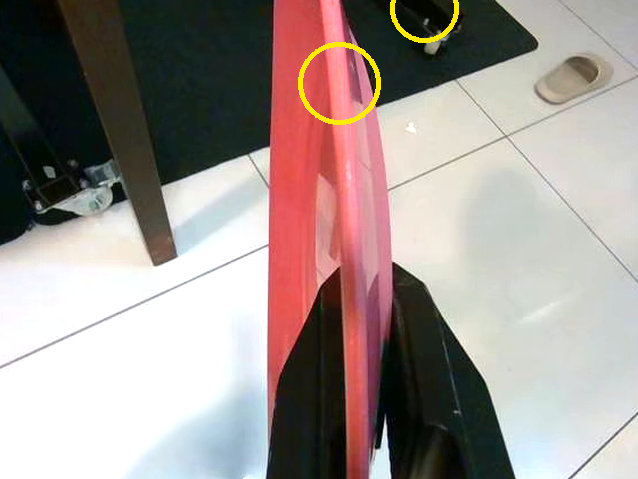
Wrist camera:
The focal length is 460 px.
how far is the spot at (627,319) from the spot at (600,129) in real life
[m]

0.477 metres

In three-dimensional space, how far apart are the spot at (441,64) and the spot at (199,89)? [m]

0.567 metres

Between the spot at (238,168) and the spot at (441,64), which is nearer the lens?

The spot at (238,168)

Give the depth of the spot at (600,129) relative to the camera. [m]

1.074 metres

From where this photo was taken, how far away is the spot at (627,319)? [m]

0.851 metres

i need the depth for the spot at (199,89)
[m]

0.911 metres

